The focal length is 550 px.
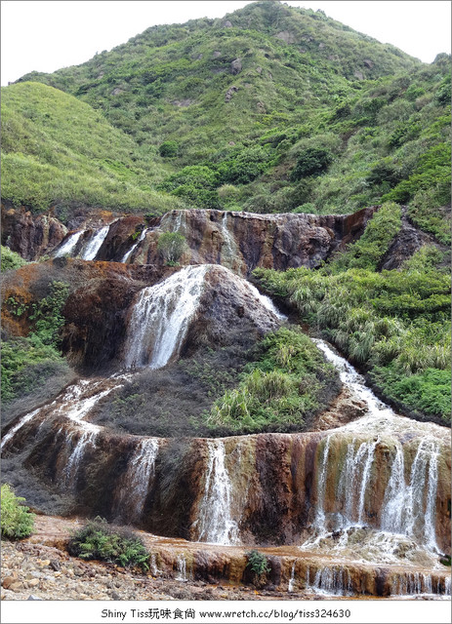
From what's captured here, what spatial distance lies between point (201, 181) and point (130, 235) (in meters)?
17.9

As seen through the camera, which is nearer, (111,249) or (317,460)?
(317,460)

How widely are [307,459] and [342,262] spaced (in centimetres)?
1296

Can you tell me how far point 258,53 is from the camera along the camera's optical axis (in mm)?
64688

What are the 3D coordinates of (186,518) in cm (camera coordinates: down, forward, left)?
(415, 1102, 78)

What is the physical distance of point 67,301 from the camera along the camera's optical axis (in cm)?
1978

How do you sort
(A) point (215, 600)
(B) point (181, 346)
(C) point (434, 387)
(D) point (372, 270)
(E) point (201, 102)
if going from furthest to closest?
1. (E) point (201, 102)
2. (D) point (372, 270)
3. (B) point (181, 346)
4. (C) point (434, 387)
5. (A) point (215, 600)

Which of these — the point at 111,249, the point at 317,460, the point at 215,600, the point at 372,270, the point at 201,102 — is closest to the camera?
the point at 215,600

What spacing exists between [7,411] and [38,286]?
241 inches

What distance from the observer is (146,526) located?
36.6 ft

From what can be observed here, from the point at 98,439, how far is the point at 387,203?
16.9 m

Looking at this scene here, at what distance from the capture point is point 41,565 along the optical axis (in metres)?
8.18

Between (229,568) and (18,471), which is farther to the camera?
(18,471)

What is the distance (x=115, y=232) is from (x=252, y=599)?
69.8ft

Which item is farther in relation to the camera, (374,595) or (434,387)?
(434,387)

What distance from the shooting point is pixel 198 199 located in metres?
39.1

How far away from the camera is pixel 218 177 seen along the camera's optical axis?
43.9m

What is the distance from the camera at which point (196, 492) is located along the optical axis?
11.2 metres

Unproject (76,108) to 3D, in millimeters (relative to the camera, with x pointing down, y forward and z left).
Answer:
(-20113, 54188, 14759)

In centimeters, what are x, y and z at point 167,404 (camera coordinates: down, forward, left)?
(245, 1454, 155)

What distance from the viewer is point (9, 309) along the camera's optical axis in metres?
19.3

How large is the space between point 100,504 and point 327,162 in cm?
3055

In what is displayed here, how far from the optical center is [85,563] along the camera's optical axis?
8828mm
